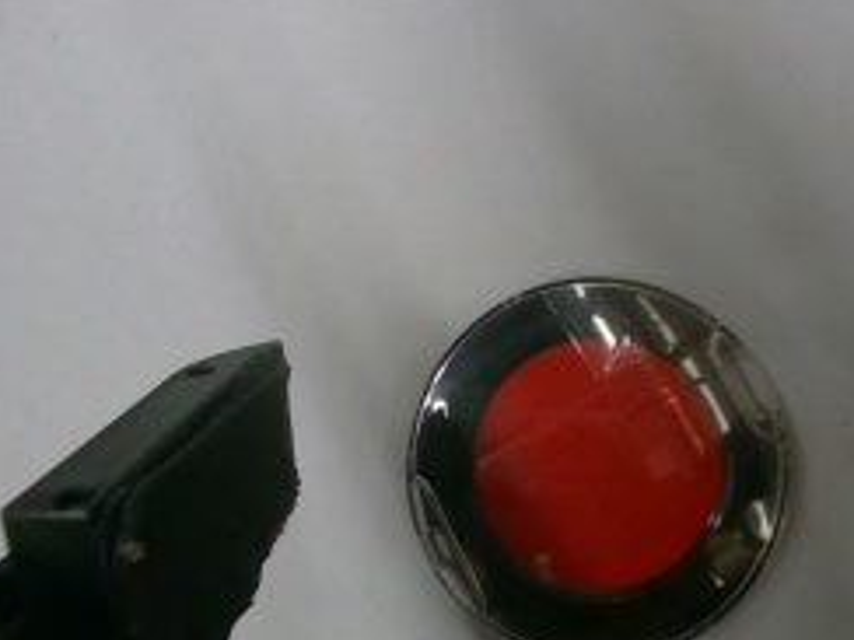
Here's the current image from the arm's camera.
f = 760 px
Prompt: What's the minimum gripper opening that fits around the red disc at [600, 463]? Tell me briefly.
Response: It measures about 40 mm.

